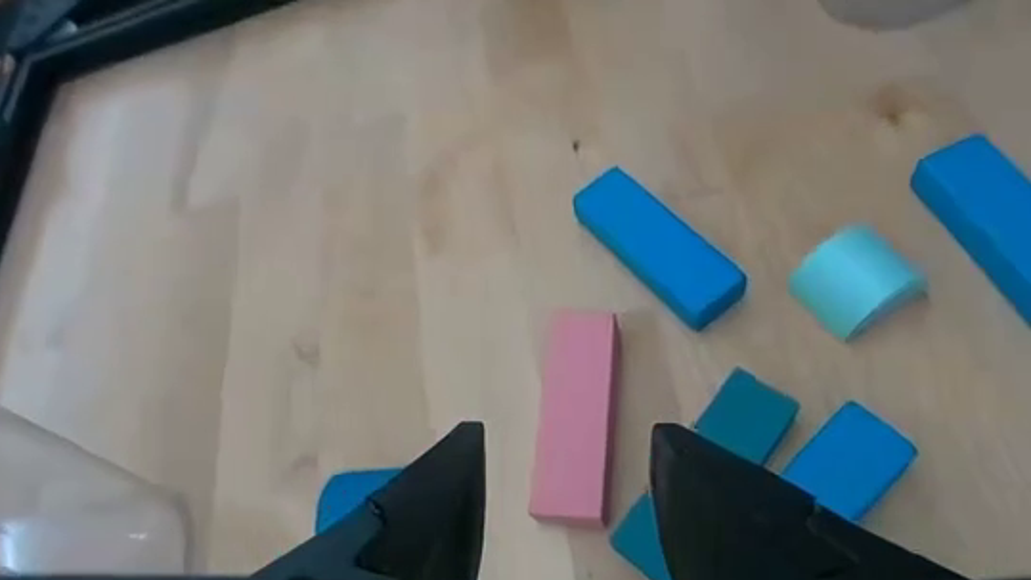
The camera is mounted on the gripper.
Determine the length of the pink bar seen at x=572, y=416.
Somewhere around 77mm.

Judging by the image, how wide do you think the pink bar seen at x=572, y=416 is?
Approximately 26mm.

The long blue bar seen at x=658, y=244 — depth?
That's 235mm.

Could you estimate how far the pink bar seen at x=572, y=416 is from the camera?
Its depth is about 214mm.

